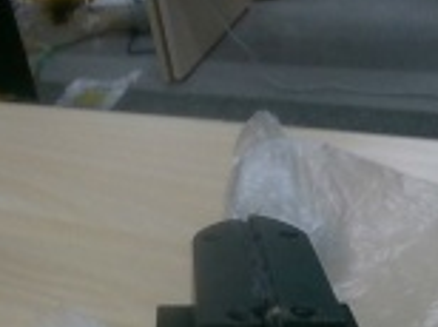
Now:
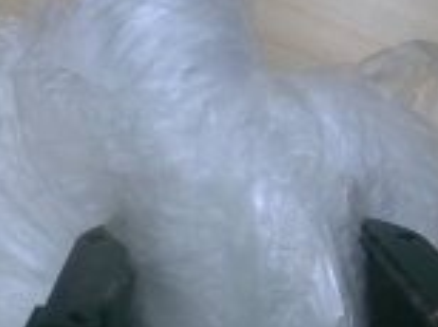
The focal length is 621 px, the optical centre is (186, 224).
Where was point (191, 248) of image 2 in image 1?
out of view
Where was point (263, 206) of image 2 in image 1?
out of view
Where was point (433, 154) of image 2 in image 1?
out of view
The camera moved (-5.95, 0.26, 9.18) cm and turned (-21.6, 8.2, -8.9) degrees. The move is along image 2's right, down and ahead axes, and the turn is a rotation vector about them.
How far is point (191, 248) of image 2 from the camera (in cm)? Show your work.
Same point in image 1: out of view, so can't triangulate
Depth ≈ 9.6 cm
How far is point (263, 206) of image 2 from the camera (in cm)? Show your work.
Same point in image 1: out of view, so can't triangulate
Depth ≈ 9.6 cm
